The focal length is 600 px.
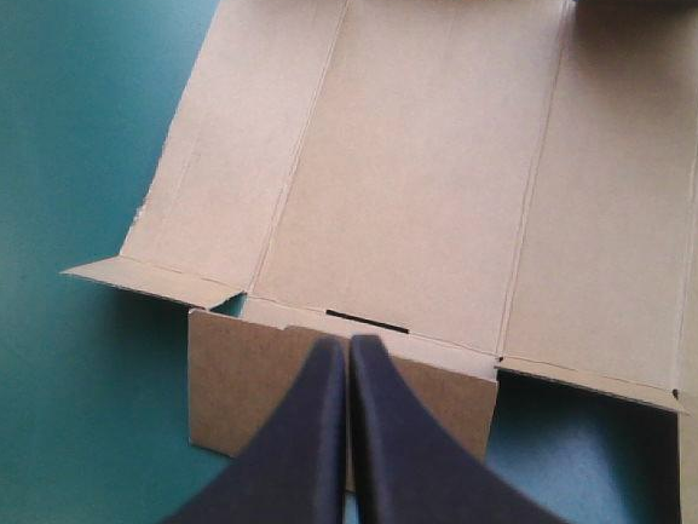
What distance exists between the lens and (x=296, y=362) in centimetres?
34.1

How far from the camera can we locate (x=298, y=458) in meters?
0.077

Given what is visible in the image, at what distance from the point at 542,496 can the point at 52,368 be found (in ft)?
1.071

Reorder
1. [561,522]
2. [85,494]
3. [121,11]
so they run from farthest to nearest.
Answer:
[121,11] → [85,494] → [561,522]

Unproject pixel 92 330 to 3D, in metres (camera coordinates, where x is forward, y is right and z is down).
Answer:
(0.417, -0.177, 0.047)

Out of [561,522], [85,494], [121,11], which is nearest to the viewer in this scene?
[561,522]

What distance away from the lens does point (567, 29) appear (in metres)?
0.412

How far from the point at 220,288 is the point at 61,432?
5.23 inches

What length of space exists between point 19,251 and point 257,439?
42.5 cm

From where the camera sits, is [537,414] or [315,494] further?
[537,414]

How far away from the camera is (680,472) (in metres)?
0.378

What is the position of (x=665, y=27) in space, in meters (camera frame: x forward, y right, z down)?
(0.395, 0.211, -0.156)

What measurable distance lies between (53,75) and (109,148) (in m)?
0.094

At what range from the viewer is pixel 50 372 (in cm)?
40.5

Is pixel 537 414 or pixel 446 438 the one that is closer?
pixel 446 438

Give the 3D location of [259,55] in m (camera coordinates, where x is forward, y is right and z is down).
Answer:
(0.454, -0.069, -0.160)

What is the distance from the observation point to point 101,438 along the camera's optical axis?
38.9 centimetres

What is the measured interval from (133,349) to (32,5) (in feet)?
1.146

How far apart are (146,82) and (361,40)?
0.193 metres

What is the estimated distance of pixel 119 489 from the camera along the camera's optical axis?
14.87 inches

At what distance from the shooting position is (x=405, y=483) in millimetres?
71

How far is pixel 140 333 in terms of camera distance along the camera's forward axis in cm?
41.7
